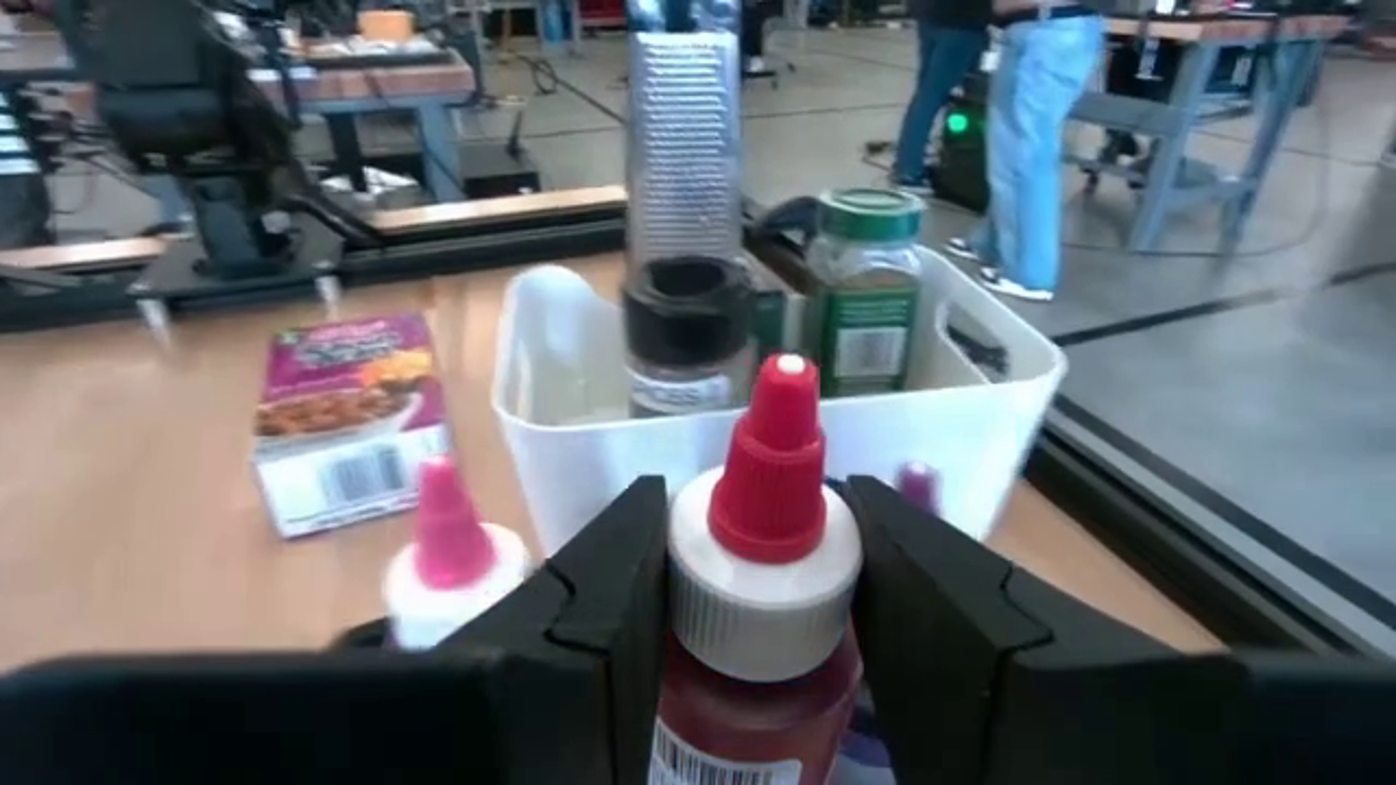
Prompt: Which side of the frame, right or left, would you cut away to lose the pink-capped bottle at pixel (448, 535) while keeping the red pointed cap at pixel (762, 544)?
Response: left

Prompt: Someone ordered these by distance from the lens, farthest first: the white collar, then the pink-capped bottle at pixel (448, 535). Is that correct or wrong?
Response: wrong

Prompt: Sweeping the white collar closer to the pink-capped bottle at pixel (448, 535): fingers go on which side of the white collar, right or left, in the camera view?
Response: right

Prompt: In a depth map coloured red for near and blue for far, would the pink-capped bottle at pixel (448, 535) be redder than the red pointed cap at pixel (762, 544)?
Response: no

